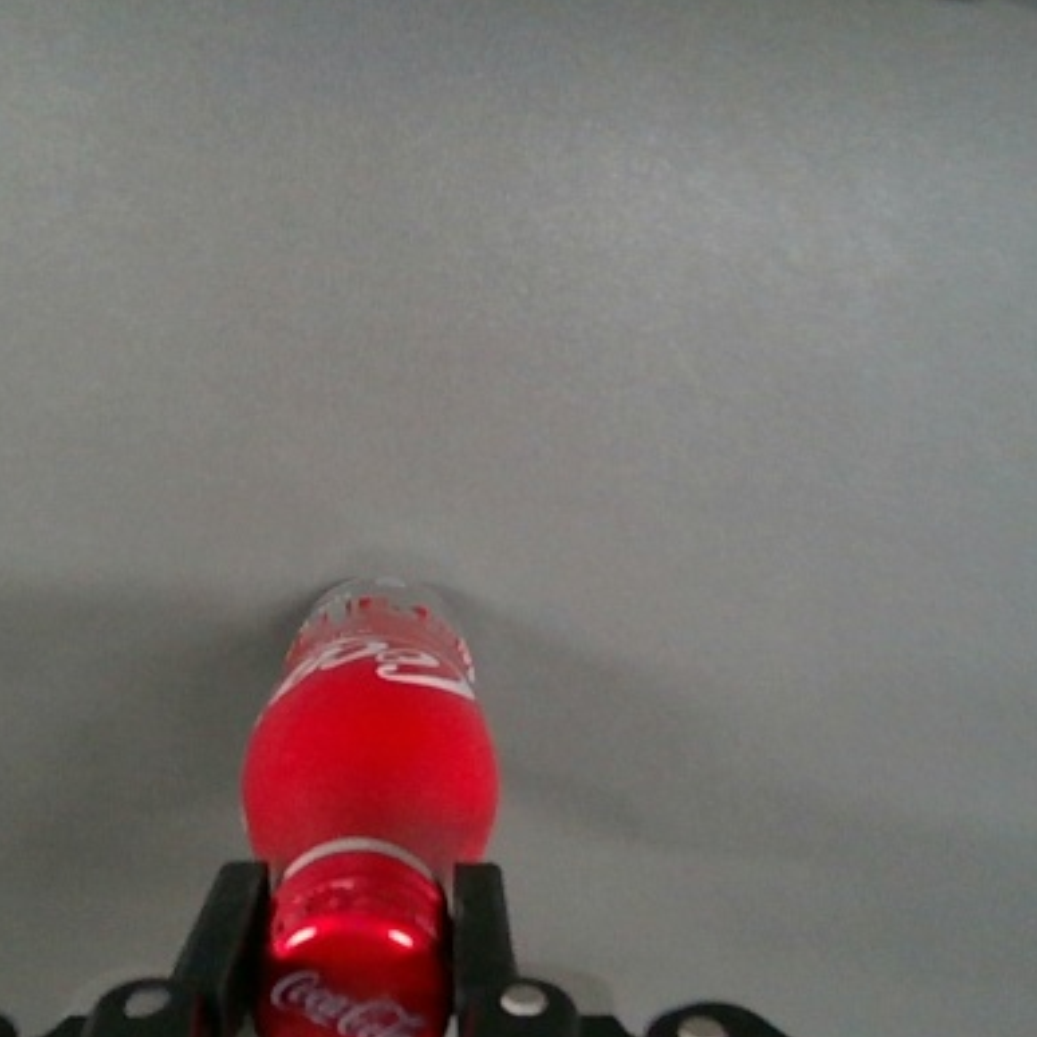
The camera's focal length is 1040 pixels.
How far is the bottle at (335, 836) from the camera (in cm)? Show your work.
Actual span ≈ 4.2 cm
Opposite edges: (250, 836), (489, 836)
Span in pixels = 489 - 250 = 239 px
Distance = focal length × actual span / span in pixels = 1040 × 4.2 / 239 = 18.3 cm
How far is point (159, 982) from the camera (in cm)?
11.4
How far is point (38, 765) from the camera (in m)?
0.328
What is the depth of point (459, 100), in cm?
30.0
